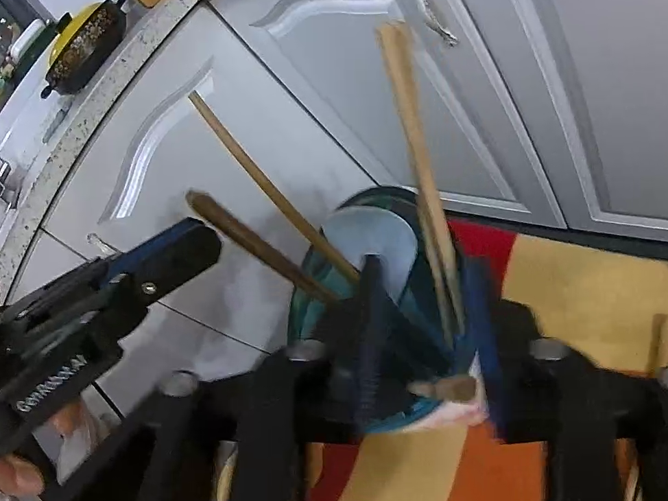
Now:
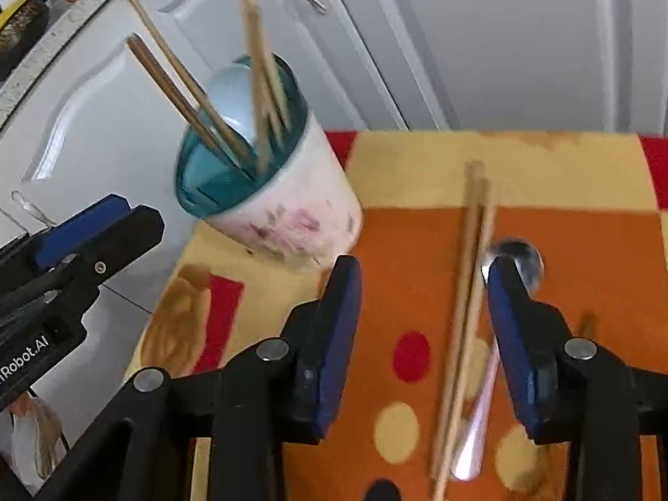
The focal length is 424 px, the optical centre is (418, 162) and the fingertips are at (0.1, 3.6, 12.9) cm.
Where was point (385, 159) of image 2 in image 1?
[552, 286]
